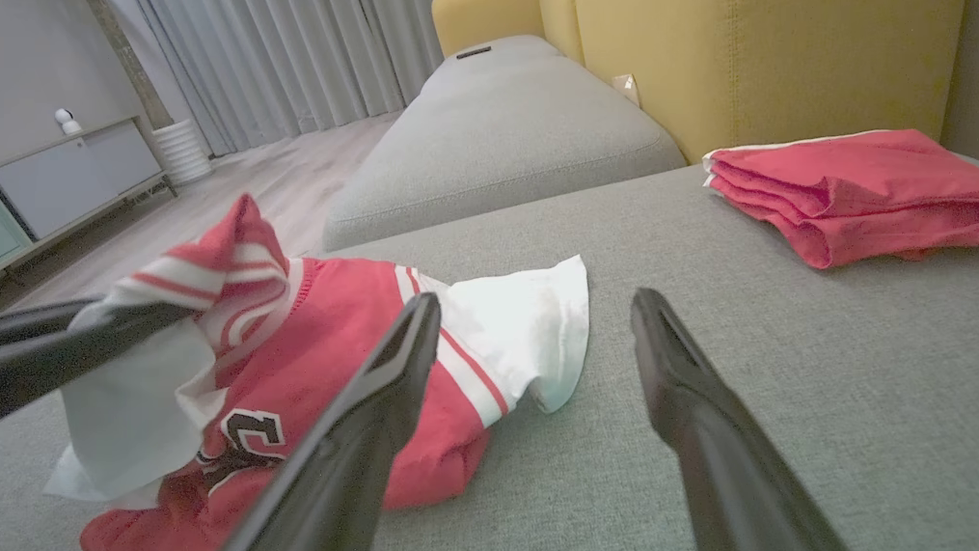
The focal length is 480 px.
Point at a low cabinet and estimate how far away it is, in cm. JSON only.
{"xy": [55, 182], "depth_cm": 204.3}
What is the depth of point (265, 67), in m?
3.508
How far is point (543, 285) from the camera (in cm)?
29.4
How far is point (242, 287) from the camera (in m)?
0.205
